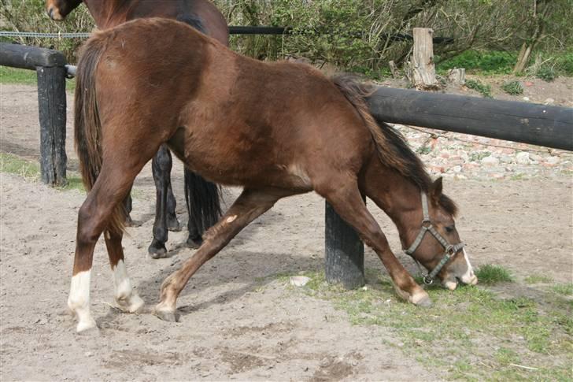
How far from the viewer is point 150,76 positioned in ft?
13.9

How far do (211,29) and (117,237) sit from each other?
7.49 feet

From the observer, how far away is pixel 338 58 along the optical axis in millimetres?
13516

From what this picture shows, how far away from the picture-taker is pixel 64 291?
16.6 ft

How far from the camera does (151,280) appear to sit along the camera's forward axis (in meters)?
5.37

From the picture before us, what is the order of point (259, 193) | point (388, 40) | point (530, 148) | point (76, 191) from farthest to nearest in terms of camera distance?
point (388, 40) → point (530, 148) → point (76, 191) → point (259, 193)

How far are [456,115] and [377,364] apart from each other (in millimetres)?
1509

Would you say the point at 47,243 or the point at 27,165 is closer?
the point at 47,243

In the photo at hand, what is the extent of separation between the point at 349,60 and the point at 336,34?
0.76 meters

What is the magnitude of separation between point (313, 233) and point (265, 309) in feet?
5.97

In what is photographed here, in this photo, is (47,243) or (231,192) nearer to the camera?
(47,243)

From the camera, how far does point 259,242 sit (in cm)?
625

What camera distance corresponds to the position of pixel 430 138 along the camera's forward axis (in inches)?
370

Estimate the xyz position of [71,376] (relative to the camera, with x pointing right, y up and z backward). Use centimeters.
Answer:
(-103, -89, -368)

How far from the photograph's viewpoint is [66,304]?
4.79 m

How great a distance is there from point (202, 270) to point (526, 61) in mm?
10756

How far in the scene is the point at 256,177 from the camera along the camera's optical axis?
15.2 ft

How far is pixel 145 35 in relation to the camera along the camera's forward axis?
14.2ft

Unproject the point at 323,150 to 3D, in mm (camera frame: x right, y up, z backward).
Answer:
(219, 240, -4504)

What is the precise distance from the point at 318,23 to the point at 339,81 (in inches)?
340

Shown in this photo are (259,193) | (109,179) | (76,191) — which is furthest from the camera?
(76,191)

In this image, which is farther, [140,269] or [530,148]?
[530,148]

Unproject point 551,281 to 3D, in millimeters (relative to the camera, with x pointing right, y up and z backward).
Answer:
(1785, -610, -5180)
